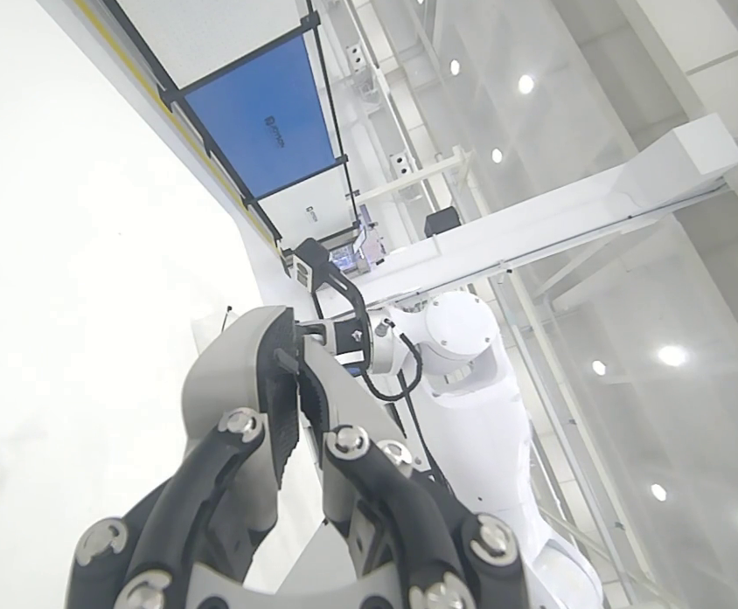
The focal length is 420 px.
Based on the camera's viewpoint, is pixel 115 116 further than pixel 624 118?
No

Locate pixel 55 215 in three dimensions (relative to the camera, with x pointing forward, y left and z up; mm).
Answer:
(257, 224, 66)

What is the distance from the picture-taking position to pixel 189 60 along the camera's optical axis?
203.7cm

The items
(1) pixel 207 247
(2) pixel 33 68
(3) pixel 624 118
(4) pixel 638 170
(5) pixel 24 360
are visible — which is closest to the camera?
(5) pixel 24 360

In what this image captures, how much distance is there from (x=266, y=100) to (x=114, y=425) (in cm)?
265.6

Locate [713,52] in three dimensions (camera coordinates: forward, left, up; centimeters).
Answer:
(285.4, -205.4, 151.8)

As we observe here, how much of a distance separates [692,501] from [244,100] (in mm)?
4696

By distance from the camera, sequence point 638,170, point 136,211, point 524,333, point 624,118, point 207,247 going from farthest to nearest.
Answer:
point 524,333 > point 624,118 > point 638,170 > point 207,247 > point 136,211

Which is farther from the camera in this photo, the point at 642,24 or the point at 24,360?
the point at 642,24

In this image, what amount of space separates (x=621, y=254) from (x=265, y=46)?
3386 mm

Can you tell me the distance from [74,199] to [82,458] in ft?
0.68

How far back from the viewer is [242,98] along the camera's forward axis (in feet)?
7.88

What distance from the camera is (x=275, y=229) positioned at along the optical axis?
3.92 meters

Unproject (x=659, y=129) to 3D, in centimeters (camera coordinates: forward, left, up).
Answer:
(328.3, -199.9, 121.5)

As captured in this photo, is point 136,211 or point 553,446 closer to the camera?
point 136,211

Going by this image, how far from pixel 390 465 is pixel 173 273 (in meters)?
0.42

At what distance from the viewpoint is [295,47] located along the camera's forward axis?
7.389 ft

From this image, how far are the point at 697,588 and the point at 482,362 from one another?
4996 mm

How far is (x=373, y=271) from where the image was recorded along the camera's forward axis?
148.44 inches

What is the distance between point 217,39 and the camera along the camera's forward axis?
2004 mm

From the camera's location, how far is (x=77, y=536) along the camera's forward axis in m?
0.18

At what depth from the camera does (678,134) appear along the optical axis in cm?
263.9

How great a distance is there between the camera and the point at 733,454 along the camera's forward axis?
129.96 inches
